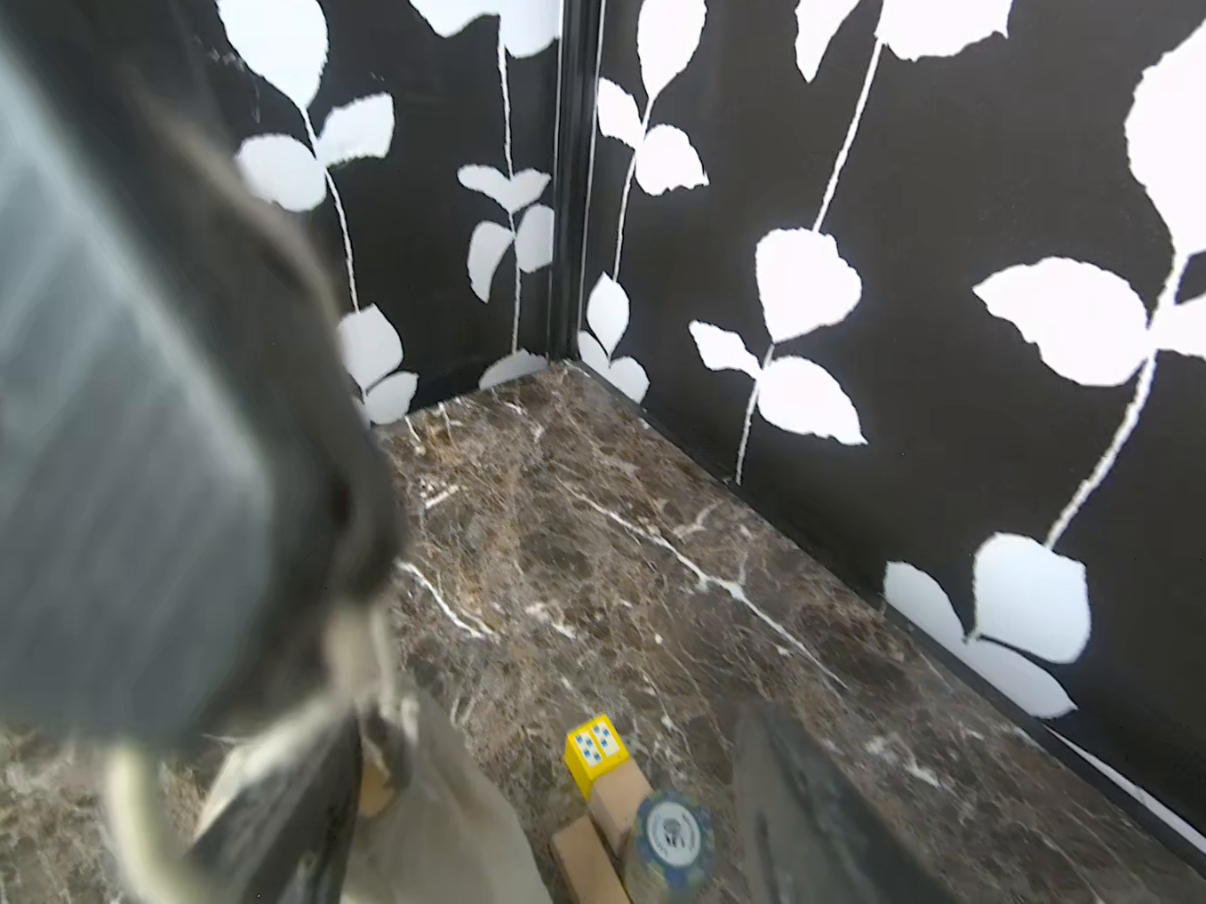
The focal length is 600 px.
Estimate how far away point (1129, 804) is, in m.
0.395
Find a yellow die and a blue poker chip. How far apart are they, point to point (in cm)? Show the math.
Yellow die: pixel (597, 750), depth: about 36.6 cm
Blue poker chip: pixel (668, 865), depth: about 28.8 cm
Gap across the image: about 2.8 cm
Depth gap = 36.6 - 28.8 = 7.8 cm
Straight-line distance = sqrt(gap across the image^2 + depth gap^2) = sqrt(2.8^2 + 7.8^2) = 8.3 cm
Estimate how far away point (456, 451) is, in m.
0.625
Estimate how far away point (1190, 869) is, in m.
0.354
